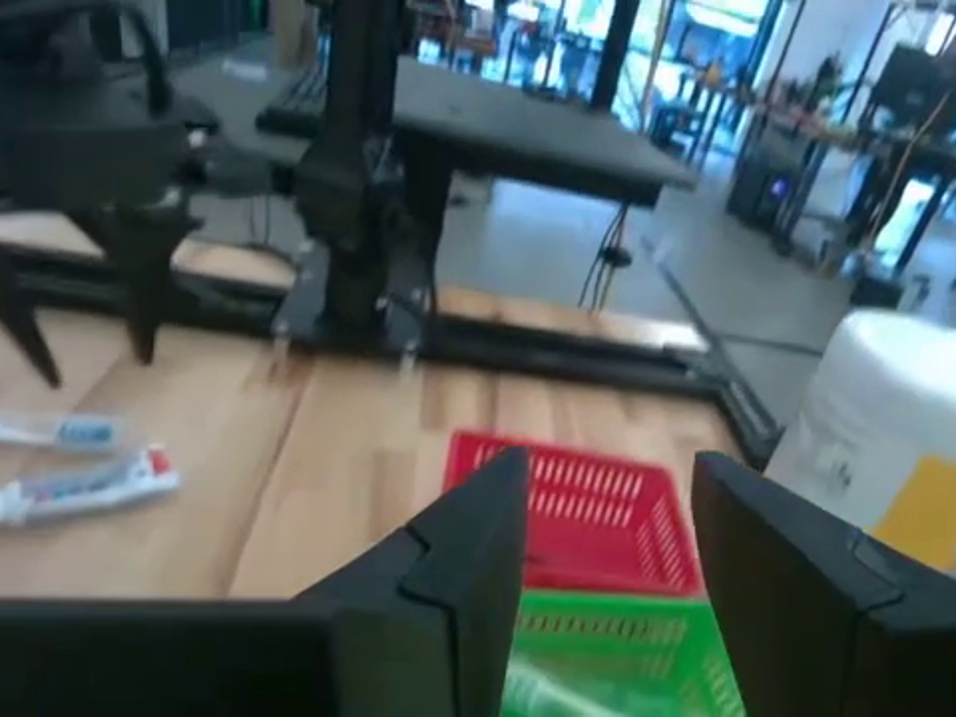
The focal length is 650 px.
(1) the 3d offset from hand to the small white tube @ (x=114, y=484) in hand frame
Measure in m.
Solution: Left: 0.270 metres; down: 0.140 metres; forward: 0.226 metres.
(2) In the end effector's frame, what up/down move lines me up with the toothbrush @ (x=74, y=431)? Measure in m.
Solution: Down: 0.123 metres.
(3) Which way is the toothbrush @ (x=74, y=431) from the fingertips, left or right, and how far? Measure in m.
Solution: Left: 0.314 metres.
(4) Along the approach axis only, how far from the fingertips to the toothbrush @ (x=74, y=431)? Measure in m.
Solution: 0.261 metres.
